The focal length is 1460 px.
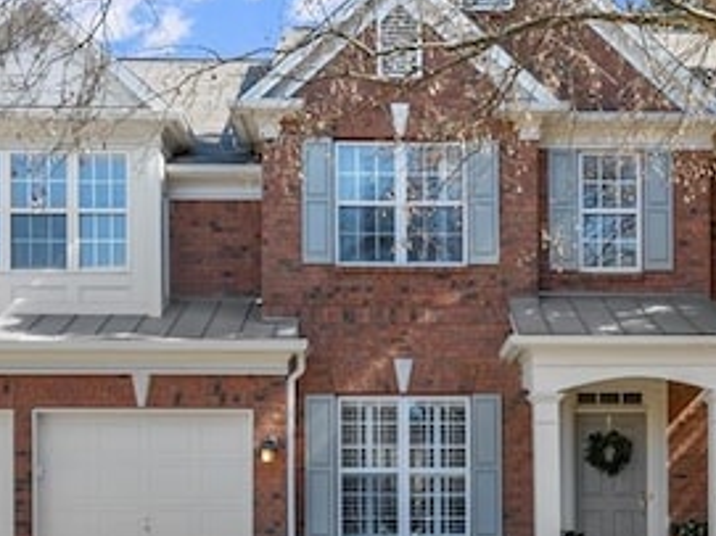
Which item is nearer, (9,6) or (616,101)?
(9,6)

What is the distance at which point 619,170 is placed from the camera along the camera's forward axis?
17290mm

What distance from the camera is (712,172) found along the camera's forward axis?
17.0 m

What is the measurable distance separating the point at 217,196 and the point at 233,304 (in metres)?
1.35

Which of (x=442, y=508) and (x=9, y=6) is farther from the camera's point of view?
(x=442, y=508)

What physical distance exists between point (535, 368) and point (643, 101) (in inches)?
140

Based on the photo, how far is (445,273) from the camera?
1705 cm

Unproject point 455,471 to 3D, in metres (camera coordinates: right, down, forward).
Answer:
(1.14, 2.36, 16.88)

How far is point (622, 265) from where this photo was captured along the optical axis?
17.3m

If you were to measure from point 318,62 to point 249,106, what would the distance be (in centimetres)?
99

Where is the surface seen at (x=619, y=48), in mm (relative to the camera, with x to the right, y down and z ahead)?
(3117, -2617, 17165)

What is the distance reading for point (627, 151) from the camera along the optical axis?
12.4m

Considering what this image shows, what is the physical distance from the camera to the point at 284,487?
16573 millimetres

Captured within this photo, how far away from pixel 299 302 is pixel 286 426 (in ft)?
4.78

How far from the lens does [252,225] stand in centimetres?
1797

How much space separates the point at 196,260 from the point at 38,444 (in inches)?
114

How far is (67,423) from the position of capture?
16889 millimetres

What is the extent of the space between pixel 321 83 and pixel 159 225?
2529 mm

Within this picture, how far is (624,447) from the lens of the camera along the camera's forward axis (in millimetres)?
17464

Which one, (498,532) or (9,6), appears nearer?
(9,6)

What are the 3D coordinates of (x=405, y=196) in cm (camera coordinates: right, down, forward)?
(56, -84, 1706)
